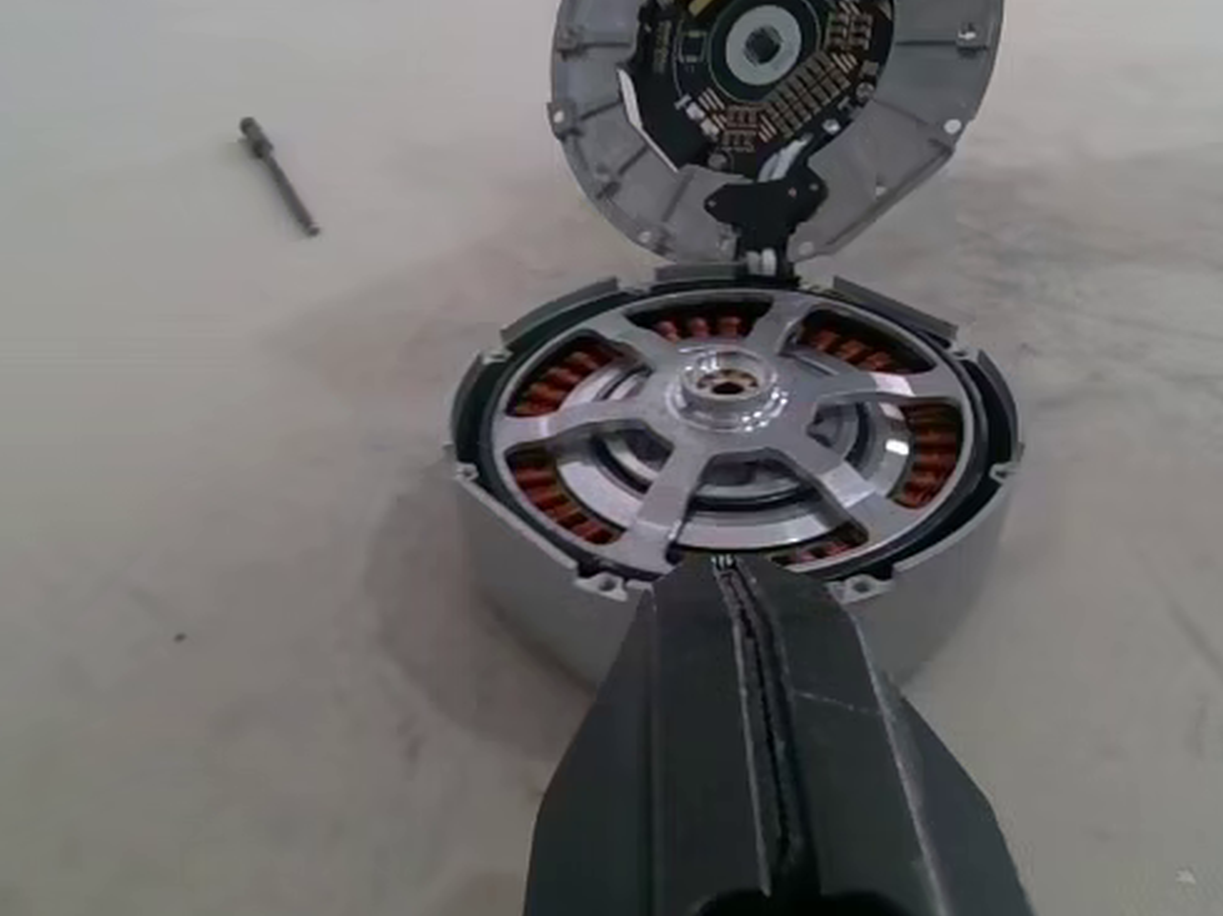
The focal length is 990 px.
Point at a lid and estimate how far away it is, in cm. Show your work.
Pixel: (772, 66)
Endpoints: (552, 88), (984, 88)
Apparent span = 984 - 552 = 432 px
Actual span ~ 8.5 cm
Distance = focal length * actual span / apparent span = 990 * 8.5 / 432 = 19.5 cm
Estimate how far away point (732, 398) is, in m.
0.165
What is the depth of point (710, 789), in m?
0.061
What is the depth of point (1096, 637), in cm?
16.2
